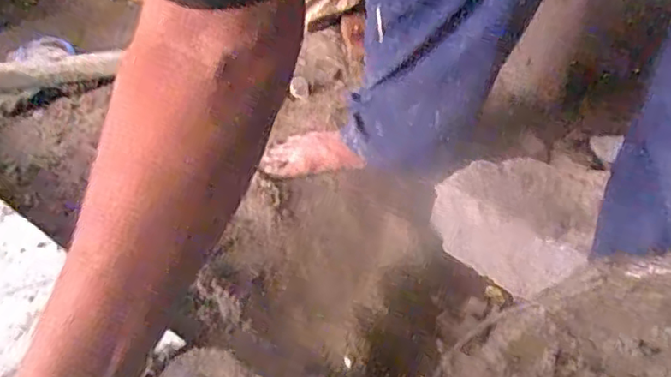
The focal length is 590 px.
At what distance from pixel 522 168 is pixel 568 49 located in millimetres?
398

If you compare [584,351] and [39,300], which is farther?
[39,300]

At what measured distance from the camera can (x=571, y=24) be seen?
1013 mm

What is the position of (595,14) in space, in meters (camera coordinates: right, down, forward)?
(0.432, -0.288, 0.987)

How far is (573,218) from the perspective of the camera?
646 millimetres

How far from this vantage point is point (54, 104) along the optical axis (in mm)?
1128

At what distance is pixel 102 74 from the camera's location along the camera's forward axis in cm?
119.8

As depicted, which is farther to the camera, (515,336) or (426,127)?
(426,127)

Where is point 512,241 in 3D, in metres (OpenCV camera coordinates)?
(0.196, 0.058, 0.659)

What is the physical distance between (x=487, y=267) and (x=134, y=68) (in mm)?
485

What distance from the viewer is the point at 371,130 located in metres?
0.85

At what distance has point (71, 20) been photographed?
1.48 m

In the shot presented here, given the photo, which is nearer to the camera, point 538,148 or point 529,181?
point 529,181

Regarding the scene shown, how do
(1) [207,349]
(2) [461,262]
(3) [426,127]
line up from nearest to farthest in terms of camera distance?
(1) [207,349]
(2) [461,262]
(3) [426,127]

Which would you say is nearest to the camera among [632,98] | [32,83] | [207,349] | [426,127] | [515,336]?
[515,336]

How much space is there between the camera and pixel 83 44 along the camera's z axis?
143.6cm

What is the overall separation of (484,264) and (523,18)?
0.30 m

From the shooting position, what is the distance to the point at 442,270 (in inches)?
28.04

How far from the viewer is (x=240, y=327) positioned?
60.5 centimetres

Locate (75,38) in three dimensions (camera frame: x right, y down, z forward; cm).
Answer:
(-62.4, -36.1, 142.4)

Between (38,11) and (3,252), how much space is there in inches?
39.81

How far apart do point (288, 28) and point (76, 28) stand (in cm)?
132.5

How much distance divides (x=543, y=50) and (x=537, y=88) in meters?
0.07
